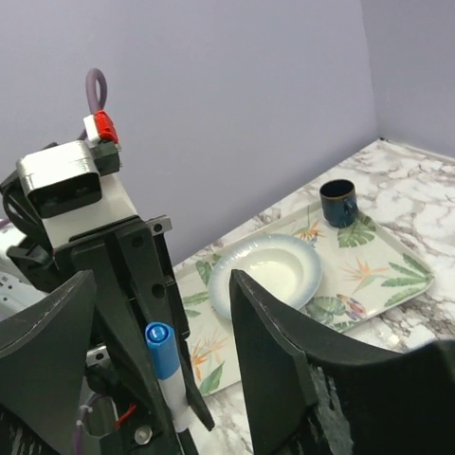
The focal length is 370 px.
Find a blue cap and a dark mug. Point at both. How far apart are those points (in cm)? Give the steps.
Blue cap: at (160, 338), depth ≈ 15.5 cm
Dark mug: at (337, 193), depth ≈ 72.8 cm
Offset in the image plane ≈ 34.3 cm
Depth offset = 72.8 - 15.5 = 57.3 cm
Total distance = sqrt(offset in the image plane^2 + depth offset^2) = sqrt(34.3^2 + 57.3^2) = 66.8 cm
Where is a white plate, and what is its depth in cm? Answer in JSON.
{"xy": [281, 261], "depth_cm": 71.1}
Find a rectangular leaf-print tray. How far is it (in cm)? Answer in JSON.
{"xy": [373, 274], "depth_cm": 63.2}
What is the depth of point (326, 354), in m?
0.065
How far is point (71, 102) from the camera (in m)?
0.675
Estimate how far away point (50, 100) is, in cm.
66.2
